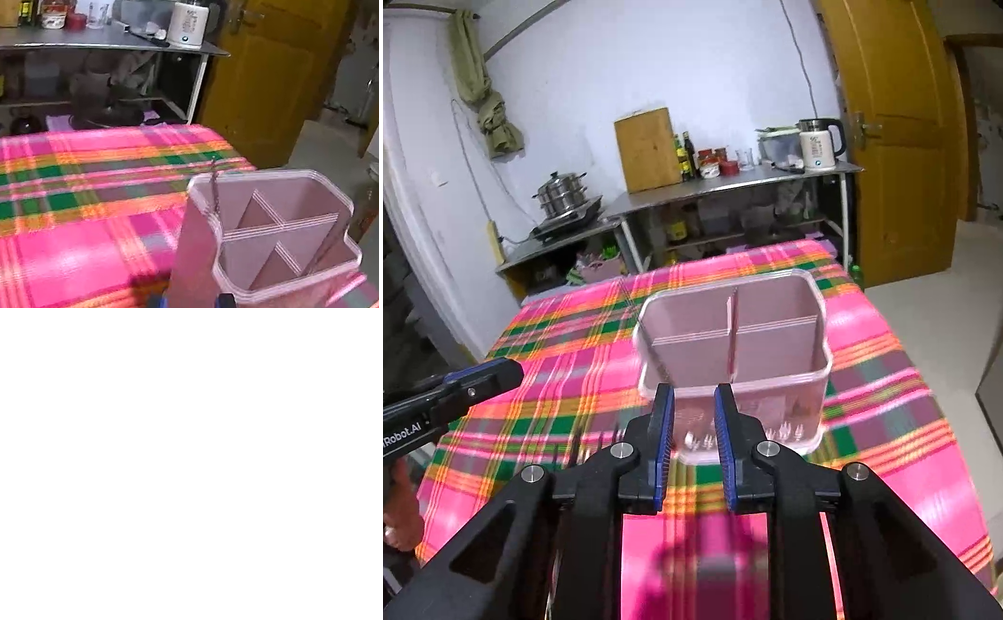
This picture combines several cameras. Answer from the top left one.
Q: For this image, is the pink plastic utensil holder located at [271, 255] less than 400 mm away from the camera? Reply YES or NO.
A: YES.
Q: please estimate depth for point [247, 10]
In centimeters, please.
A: Point [247, 10] sits 147 cm from the camera.
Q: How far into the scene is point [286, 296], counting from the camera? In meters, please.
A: The range from the camera to point [286, 296] is 0.23 m.
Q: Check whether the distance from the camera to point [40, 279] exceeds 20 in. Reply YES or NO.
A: NO.
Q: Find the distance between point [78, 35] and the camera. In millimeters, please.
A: Looking through the camera, point [78, 35] is about 1226 mm away.
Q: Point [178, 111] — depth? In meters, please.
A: The camera is separated from point [178, 111] by 1.63 m.
